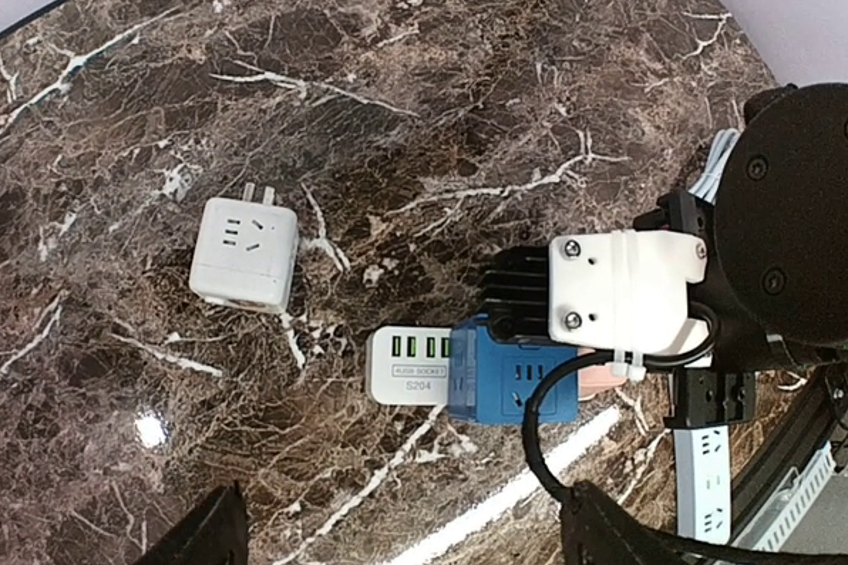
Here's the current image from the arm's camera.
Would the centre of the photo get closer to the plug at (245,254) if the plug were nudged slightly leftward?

no

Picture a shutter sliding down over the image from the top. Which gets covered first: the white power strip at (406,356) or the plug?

the plug

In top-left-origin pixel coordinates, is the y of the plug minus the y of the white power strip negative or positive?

negative

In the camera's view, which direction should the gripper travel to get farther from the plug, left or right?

right

